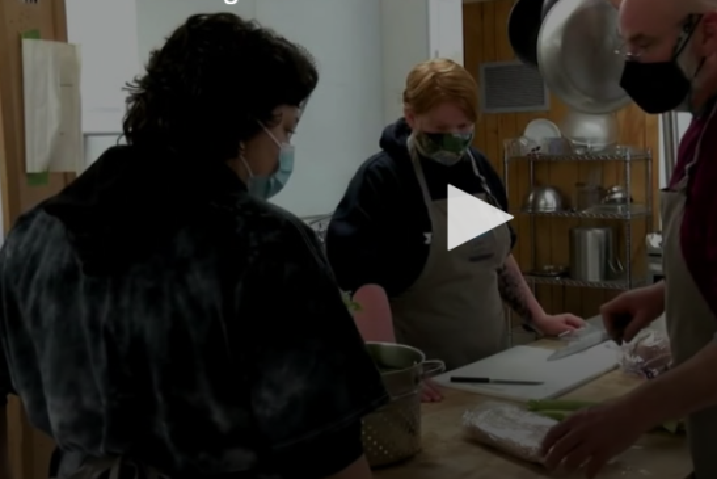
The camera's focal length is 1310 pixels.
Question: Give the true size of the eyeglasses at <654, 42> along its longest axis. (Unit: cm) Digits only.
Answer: 14

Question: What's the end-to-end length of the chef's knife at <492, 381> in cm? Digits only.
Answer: 18

